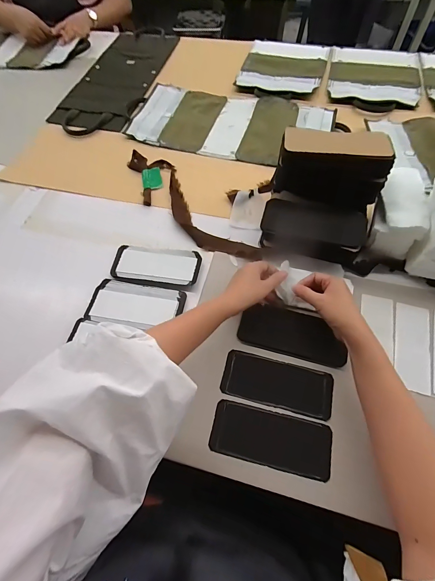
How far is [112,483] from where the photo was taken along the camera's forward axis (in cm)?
30.4

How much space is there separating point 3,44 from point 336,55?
1.064m

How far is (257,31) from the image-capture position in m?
2.093

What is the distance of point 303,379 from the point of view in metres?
0.611

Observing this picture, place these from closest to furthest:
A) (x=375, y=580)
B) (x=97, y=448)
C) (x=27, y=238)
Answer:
(x=375, y=580) → (x=97, y=448) → (x=27, y=238)

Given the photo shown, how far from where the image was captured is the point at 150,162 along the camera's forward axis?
69.6cm

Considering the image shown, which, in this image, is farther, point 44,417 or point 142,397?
point 142,397

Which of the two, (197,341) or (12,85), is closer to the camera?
(197,341)

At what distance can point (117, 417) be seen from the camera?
0.932 ft

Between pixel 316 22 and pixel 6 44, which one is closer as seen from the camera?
pixel 6 44

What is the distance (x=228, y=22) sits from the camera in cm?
213.5

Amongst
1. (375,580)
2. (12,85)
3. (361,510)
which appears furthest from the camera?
(12,85)

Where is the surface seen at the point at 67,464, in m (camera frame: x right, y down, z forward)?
(-0.126, 0.146, 0.246)

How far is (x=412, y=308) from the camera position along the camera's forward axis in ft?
1.632

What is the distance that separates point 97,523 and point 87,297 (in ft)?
1.113

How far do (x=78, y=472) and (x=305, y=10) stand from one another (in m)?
2.205

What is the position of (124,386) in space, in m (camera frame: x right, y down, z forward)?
(-0.094, 0.096, 0.295)

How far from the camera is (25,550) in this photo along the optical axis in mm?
194

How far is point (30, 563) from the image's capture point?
19.6 cm

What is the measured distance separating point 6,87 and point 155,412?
109.6cm

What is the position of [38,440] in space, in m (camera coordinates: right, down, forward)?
(-0.155, 0.129, 0.253)

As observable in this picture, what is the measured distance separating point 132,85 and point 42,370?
88.8cm

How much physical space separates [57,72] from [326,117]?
811 millimetres
